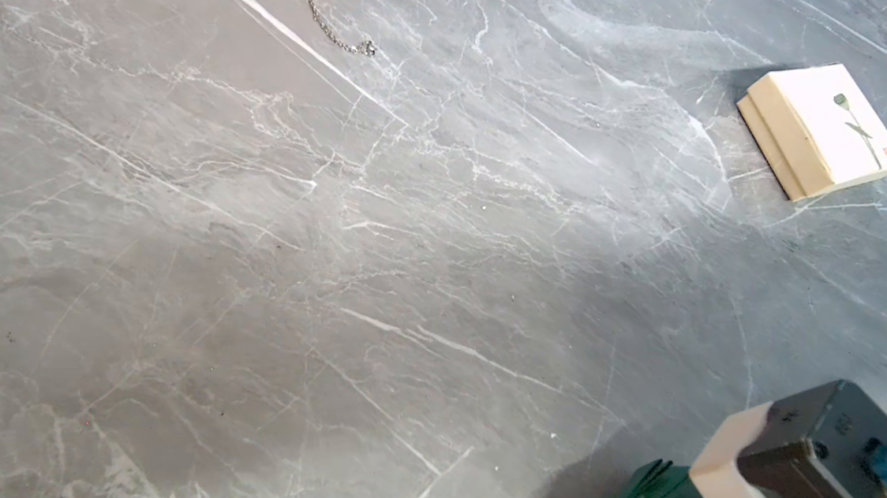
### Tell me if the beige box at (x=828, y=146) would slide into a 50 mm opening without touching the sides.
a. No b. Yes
a

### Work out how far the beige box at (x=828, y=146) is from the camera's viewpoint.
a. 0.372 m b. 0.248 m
a

